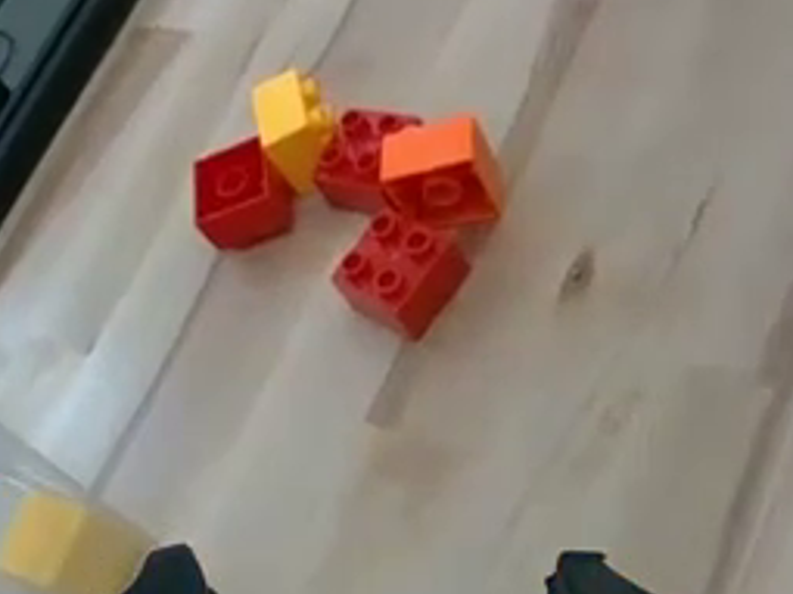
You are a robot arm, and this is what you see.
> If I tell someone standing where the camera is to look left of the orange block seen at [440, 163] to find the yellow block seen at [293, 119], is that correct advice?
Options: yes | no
yes
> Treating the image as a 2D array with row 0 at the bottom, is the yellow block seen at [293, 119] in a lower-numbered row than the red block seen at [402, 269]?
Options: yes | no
no
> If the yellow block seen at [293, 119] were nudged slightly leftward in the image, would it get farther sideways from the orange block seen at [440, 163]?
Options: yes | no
yes
